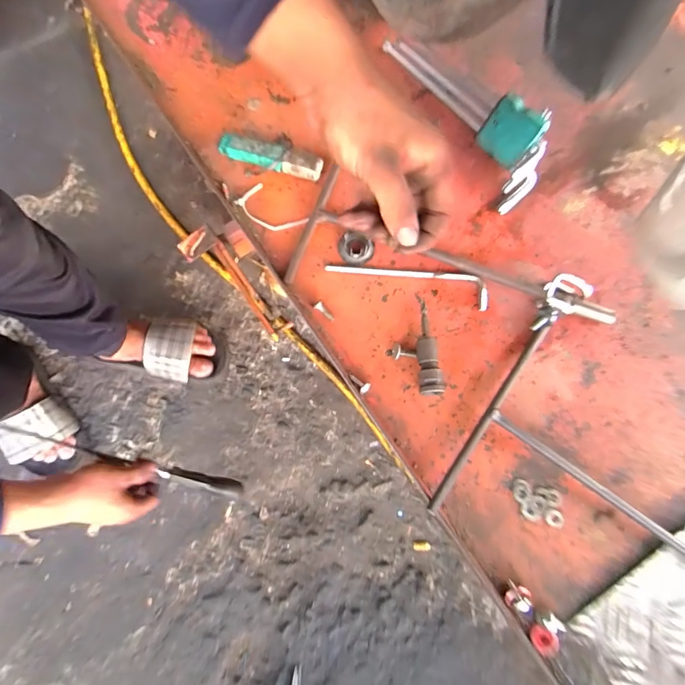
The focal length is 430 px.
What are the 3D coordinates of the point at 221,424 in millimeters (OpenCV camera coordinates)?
(-218, 148, 775)

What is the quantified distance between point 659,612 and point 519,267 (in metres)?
0.302

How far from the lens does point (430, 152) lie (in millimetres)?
268

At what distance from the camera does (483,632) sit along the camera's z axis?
2.267ft

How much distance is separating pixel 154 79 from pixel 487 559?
563 millimetres

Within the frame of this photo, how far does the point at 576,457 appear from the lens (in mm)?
366

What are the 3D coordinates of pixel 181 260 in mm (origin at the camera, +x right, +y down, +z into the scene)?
(-319, -162, 849)

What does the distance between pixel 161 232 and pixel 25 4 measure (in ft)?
2.128

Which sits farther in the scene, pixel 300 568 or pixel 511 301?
pixel 300 568

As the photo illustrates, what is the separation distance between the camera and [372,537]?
731mm

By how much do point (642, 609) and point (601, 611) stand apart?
0.034 meters

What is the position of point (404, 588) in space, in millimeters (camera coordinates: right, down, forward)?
(102, 406, 707)

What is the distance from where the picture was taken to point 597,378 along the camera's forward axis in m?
0.383

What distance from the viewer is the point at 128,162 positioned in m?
0.884

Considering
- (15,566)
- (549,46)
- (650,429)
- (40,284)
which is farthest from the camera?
(15,566)

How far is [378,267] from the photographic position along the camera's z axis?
405 millimetres

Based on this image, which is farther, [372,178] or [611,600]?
[611,600]

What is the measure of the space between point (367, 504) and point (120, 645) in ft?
1.457

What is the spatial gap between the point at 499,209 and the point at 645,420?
0.756 feet

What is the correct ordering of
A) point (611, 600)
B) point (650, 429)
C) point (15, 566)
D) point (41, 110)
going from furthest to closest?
1. point (41, 110)
2. point (15, 566)
3. point (650, 429)
4. point (611, 600)

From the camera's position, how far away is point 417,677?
0.657 meters

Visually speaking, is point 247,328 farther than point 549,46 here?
Yes

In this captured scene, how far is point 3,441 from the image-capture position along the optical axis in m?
0.714
